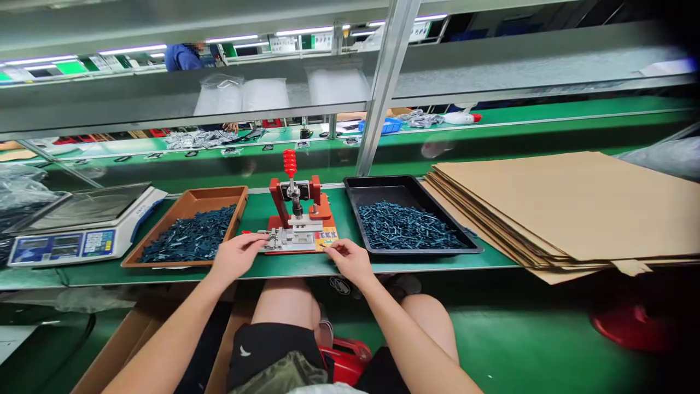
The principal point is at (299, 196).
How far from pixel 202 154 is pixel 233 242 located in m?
1.100

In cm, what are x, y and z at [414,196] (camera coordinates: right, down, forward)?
(41.6, -0.2, 61.7)

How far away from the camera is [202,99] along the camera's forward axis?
0.511 meters

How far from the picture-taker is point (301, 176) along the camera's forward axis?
3.996 feet

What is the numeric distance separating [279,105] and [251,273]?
606mm

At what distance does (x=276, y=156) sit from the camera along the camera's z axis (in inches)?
45.85

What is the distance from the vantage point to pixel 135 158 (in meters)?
1.178

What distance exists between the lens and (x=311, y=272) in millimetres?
425

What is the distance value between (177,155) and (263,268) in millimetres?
1227

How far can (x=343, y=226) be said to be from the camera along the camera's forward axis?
55.5 cm

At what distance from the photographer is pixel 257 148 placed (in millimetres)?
1125

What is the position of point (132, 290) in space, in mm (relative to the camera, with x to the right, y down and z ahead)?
(-713, 531, 735)

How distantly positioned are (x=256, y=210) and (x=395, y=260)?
46.8 cm

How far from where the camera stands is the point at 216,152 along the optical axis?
1.189 metres

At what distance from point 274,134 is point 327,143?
50.2 cm

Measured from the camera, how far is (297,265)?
1.430 feet

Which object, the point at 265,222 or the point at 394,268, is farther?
the point at 265,222

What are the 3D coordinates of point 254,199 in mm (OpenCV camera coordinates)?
(-176, 10, 683)

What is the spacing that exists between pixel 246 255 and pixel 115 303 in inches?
31.47
